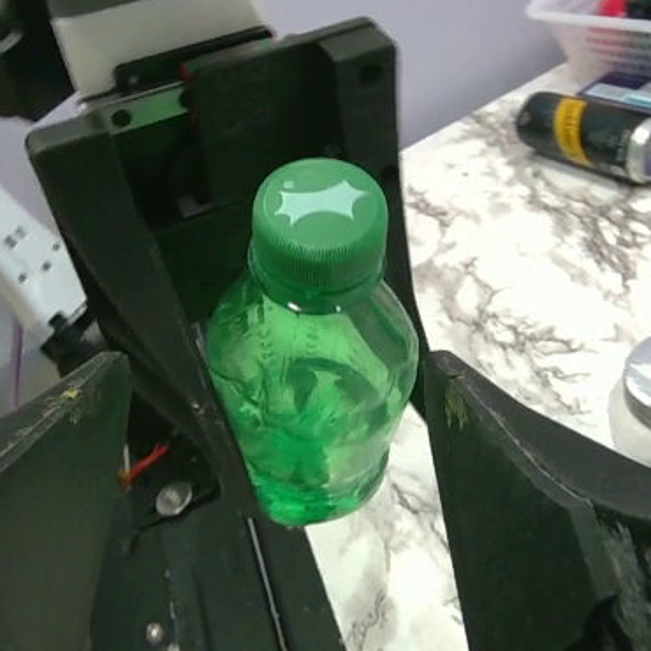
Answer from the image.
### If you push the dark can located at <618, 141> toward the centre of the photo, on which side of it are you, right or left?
right

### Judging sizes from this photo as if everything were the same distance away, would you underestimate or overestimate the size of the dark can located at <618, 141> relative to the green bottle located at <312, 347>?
underestimate

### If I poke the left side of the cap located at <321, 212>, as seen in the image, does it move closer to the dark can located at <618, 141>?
yes

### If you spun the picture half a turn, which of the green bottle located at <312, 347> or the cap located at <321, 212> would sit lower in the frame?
the cap

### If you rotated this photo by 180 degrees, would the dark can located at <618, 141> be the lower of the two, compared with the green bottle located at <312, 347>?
yes

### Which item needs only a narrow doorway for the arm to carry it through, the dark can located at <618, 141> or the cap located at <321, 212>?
the cap

